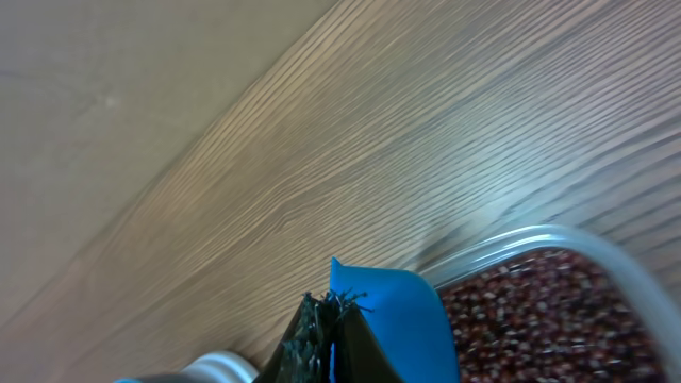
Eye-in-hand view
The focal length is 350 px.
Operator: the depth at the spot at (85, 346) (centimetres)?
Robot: Roughly 56 centimetres.
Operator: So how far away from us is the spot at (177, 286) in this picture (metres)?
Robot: About 0.44 metres.
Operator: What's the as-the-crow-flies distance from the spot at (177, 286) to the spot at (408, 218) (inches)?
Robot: ~13 inches
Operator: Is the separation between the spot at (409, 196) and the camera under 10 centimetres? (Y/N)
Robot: N
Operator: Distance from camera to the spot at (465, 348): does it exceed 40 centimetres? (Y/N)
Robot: N
